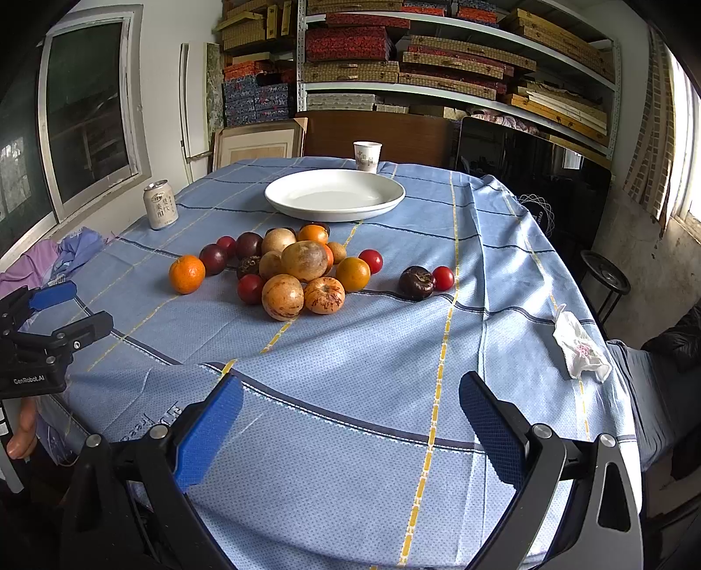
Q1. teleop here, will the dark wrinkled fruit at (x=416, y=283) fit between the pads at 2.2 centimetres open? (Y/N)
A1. N

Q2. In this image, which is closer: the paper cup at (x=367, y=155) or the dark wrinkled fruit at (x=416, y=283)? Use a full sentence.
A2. Measured from the camera, the closer of the paper cup at (x=367, y=155) and the dark wrinkled fruit at (x=416, y=283) is the dark wrinkled fruit.

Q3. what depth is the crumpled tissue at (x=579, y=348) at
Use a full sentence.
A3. The depth of the crumpled tissue at (x=579, y=348) is 21.2 centimetres.

